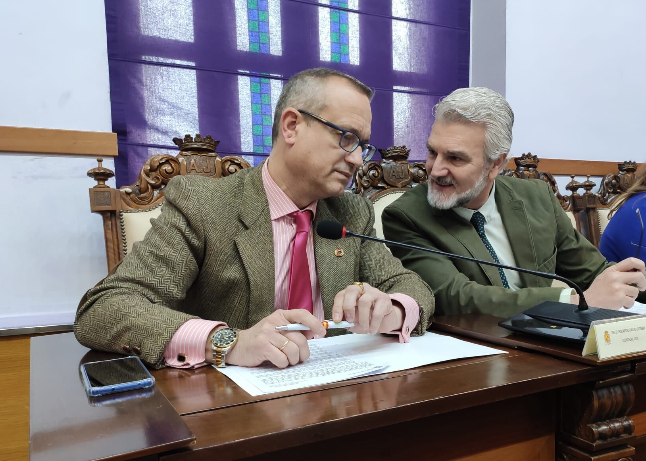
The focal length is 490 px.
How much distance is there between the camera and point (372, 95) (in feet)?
4.17

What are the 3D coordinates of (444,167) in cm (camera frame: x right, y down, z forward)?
(37, -19, 149)

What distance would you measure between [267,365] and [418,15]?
2.65 metres

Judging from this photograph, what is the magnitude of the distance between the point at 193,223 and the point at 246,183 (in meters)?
0.21

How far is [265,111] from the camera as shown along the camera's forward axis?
2.46 m

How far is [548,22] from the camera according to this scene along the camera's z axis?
3.05 meters

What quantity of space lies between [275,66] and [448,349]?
2.02 metres

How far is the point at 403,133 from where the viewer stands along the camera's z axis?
2840mm

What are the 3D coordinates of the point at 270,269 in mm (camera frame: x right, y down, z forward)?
(-119, 87, 1097)

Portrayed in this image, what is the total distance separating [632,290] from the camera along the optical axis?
1.08 meters

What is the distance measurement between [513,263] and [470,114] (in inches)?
18.7

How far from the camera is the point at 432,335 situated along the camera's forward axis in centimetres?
97

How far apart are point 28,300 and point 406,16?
2.43 meters

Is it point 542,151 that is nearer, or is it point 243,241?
point 243,241

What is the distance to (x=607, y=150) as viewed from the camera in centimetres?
330

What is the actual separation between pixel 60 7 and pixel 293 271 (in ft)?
5.45

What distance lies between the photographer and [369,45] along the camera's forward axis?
2.75 meters

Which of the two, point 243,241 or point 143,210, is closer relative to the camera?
point 243,241

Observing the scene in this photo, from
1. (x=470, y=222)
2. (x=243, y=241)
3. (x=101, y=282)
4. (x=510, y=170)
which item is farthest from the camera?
(x=510, y=170)

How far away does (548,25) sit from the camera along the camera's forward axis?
3.05 metres

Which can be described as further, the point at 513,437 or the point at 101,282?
the point at 101,282

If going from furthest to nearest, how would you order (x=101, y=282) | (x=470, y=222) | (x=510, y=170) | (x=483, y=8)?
(x=483, y=8)
(x=510, y=170)
(x=470, y=222)
(x=101, y=282)

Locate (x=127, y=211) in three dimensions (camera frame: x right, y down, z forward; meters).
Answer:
(-0.62, -0.06, 1.55)
